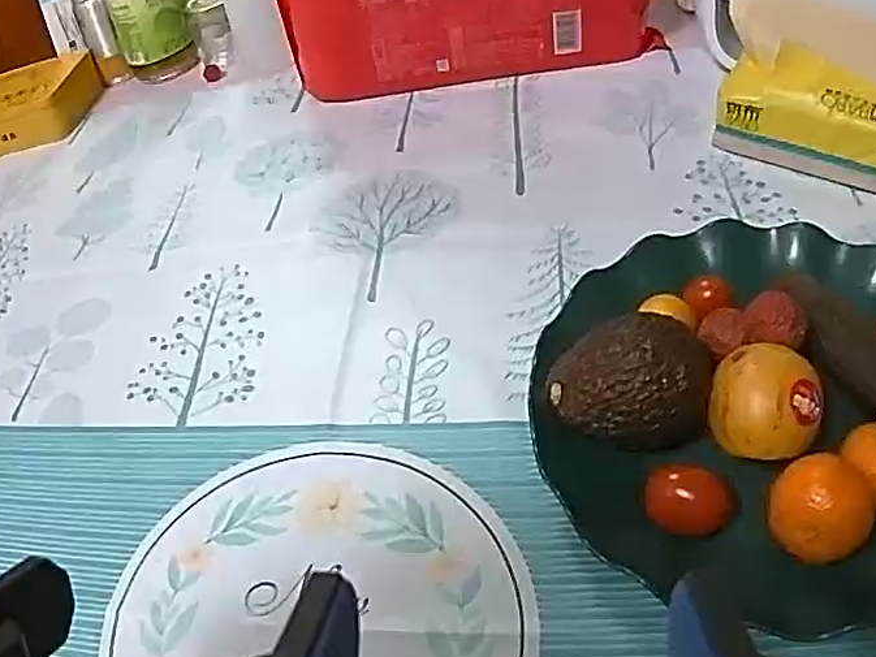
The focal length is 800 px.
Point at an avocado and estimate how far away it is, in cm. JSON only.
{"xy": [630, 380], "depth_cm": 32.6}
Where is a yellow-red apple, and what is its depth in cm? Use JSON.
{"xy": [764, 398], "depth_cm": 31.4}
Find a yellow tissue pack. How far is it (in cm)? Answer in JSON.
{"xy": [823, 112], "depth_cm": 45.5}
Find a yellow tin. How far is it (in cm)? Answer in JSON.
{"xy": [13, 112], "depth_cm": 61.0}
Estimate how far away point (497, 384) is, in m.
0.402
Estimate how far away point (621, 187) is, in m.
0.497
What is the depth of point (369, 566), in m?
0.342
